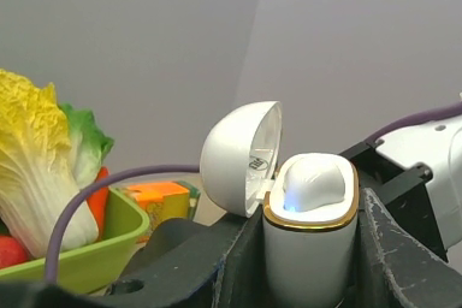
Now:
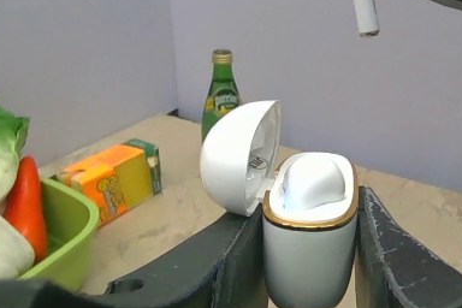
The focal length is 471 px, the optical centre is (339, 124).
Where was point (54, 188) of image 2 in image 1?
[117, 196]
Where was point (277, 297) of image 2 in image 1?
on the gripper
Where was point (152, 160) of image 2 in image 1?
[192, 201]
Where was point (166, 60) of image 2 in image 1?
hidden
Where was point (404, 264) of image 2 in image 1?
on the gripper
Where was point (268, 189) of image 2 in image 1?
moved
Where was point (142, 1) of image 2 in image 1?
[218, 79]
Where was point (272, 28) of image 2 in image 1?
[316, 125]
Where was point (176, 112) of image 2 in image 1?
hidden
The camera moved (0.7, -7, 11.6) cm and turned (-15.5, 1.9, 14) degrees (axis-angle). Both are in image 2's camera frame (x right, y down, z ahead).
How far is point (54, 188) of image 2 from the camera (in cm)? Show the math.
Same point in image 1: (117, 196)
Lens distortion: small
Corrected for the turn = (117, 196) rotated by (15.5, -1.9, -14) degrees = (111, 123)
Disparity in y = 123 − 188 = -65 px
Pixels from centre = 123 − 124 = -1 px
Depth = (focal length × move down − pixels from centre × move ahead) / disparity = (471 × (-7) − (-1) × 11.6) / (-65) = (-3297 − (-11.6)) / (-65) = -3285.4 / (-65) = 50.5 cm
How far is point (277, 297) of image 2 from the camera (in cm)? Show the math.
Same point in image 1: it moves with the camera, so can't triangulate
Depth by eye ≈ 10.9 cm
